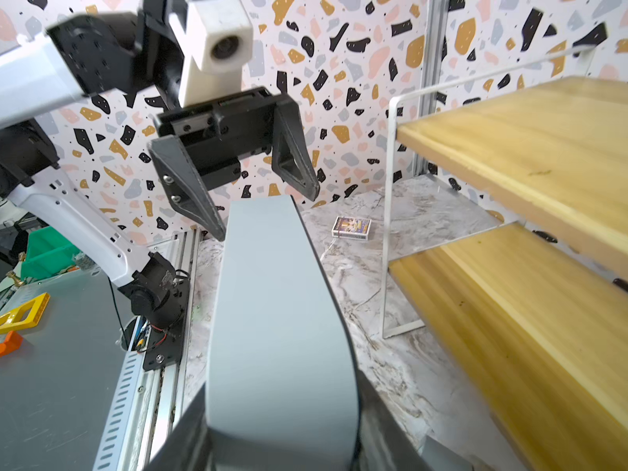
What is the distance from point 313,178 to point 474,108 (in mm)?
177

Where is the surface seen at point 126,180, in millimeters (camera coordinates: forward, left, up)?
(659, 505, 137)

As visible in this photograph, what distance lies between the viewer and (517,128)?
0.23m

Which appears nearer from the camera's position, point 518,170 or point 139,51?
point 518,170

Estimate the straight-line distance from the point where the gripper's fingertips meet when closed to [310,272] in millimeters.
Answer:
38

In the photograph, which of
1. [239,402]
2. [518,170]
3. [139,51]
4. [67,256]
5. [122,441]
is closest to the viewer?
[239,402]

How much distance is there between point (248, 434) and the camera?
65 mm

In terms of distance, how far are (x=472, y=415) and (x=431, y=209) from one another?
0.45 m

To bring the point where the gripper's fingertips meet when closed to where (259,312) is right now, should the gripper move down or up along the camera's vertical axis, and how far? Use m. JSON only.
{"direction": "up", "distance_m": 0.027}

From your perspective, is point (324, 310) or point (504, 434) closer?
point (324, 310)

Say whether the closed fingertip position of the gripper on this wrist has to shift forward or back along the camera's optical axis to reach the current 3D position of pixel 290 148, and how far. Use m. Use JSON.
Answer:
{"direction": "forward", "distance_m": 0.130}

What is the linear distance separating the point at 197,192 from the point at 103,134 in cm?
63.1

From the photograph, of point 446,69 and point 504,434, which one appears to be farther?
point 446,69

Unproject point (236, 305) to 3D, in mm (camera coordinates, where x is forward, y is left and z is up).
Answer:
(86, 26, -22)

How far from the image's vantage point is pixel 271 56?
2.043 ft

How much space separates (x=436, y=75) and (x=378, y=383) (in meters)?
0.72

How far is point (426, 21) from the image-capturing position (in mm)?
677

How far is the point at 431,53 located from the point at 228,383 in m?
0.85

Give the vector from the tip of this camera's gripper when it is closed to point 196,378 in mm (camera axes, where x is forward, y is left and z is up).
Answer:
(351, 199, -184)

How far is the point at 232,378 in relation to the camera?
0.07 m

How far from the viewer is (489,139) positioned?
0.22m

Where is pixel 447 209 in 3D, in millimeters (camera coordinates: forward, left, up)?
(710, -334, 61)

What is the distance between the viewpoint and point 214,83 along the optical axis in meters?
0.20

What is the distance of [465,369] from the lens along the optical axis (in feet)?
0.86

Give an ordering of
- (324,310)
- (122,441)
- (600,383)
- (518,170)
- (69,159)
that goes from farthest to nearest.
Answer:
(69,159)
(122,441)
(600,383)
(518,170)
(324,310)

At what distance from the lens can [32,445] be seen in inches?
15.14

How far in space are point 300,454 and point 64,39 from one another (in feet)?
1.16
